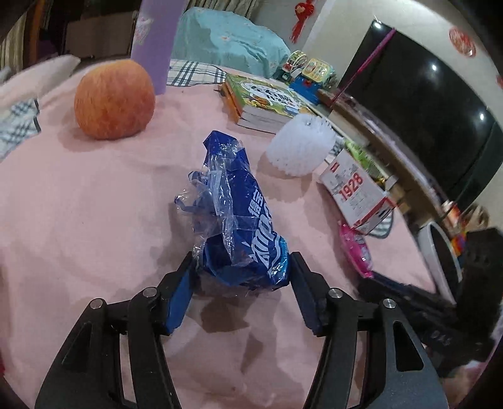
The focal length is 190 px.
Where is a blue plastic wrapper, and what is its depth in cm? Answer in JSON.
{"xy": [240, 249], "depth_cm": 8.8}
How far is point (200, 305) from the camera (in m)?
0.101
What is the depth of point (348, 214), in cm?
16.5
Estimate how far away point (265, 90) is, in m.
0.302
